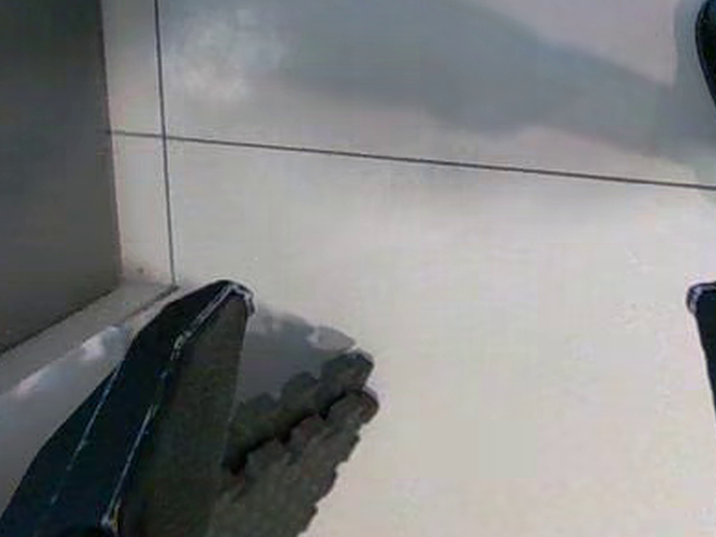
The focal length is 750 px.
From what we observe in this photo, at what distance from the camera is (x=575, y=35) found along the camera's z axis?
1.854ft

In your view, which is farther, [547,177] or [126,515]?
[547,177]

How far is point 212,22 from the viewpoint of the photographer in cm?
66.3

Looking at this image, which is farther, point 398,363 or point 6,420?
point 398,363

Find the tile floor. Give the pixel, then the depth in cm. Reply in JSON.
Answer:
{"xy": [457, 326], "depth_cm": 68.7}

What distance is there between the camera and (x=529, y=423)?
0.697 meters

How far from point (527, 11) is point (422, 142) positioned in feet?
0.458

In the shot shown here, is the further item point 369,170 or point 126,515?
point 369,170

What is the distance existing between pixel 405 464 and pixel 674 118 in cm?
41.7

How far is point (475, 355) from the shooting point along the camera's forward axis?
691mm

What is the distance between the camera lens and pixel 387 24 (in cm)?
61.1

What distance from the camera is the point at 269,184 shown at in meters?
0.701

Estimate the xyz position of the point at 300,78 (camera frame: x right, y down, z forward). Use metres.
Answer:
(-0.050, -0.168, 0.653)

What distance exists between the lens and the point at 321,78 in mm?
647

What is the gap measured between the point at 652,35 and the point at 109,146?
1.698 ft

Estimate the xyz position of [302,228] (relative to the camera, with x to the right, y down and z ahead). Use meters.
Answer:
(-0.051, -0.038, 0.705)

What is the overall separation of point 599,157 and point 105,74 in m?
0.464

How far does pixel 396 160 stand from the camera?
653 mm
